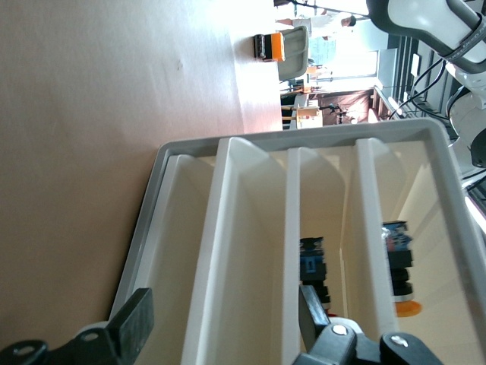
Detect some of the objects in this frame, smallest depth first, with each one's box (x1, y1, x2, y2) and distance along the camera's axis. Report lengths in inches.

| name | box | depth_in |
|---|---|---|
| orange round cap | [395, 300, 422, 317] | 9.8 |
| gray divided bin | [112, 119, 486, 365] | 10.5 |
| gray chair | [278, 26, 308, 81] | 71.6 |

